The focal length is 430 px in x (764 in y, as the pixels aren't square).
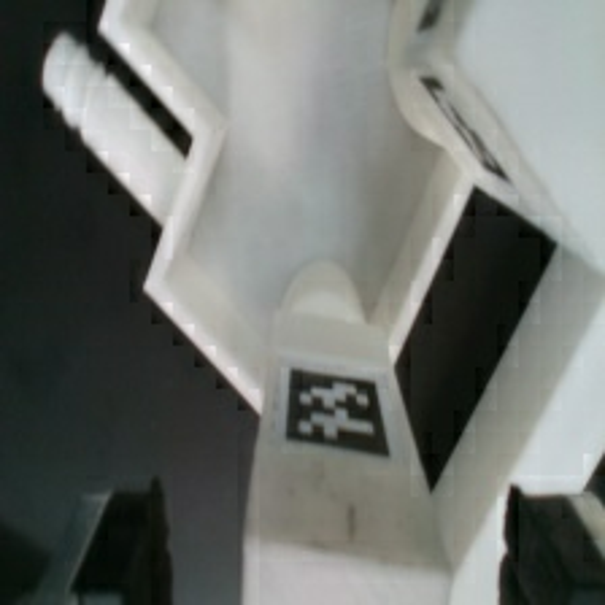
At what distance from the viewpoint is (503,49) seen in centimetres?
6.1

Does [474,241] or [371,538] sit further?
[474,241]

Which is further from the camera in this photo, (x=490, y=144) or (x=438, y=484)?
(x=438, y=484)

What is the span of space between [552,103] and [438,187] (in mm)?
79

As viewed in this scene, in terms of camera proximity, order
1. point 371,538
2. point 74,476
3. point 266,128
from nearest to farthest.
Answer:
point 371,538 < point 266,128 < point 74,476

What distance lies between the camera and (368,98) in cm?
14.8

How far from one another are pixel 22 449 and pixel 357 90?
153 mm

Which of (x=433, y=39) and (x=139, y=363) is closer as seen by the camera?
(x=433, y=39)

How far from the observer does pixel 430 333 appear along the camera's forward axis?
16.0 cm

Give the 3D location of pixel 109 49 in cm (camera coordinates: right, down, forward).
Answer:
(-6.8, -4.8, 14.7)

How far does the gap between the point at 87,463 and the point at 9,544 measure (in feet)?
0.141

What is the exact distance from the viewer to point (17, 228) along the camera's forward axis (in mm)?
158

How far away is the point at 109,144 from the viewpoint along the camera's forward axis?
138 mm

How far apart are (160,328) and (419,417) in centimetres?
10.1

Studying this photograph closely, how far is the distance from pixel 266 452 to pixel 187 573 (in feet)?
0.385

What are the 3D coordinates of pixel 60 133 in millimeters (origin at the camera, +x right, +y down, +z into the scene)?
(-87, -33, 152)

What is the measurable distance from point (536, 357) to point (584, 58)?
3.69 inches

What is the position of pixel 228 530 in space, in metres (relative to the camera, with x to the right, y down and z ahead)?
(-0.032, 0.053, 0.174)

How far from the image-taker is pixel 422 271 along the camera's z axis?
5.06 inches

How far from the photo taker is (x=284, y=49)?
0.479ft

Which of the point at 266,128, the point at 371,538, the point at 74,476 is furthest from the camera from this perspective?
the point at 74,476

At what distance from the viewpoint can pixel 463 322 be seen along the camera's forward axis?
0.521 ft

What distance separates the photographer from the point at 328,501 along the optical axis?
0.235ft
